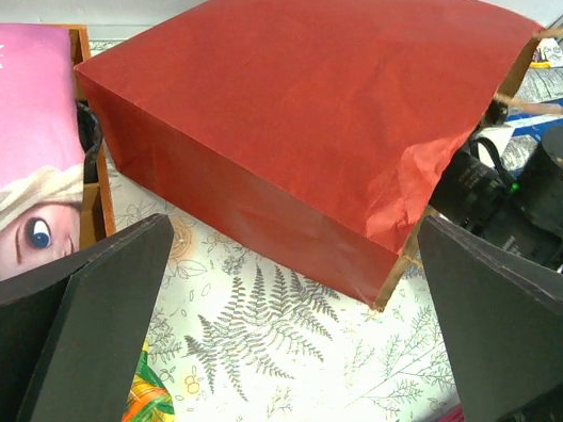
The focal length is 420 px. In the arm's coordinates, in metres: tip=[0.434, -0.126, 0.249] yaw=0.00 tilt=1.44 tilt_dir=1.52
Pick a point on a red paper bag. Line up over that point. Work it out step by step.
Red paper bag: at (298, 110)
Spot straight below the gripper: (206, 339)
Offset right in the image ~ 0.025 m
Offset up in the image ~ 0.119 m
Image right, in the arm's axes = (cos(yaw), sin(yaw)) = (cos(0.00), sin(0.00)) = (1.000, 0.000)
Image up, in the arm's axes = (-sin(yaw), cos(yaw)) = (0.000, 1.000)
Move = offset right * image right + offset up * image up = 0.025 * (1.000, 0.000) + 0.119 * (0.000, 1.000) = (0.025, 0.119) m
New position = tip + move = (0.434, -0.126) + (0.025, 0.119) = (0.459, -0.007) m
Length of the move = sqrt(0.025**2 + 0.119**2) = 0.122 m
Already lined up (within 0.02 m)? 0.122 >= 0.02, so no
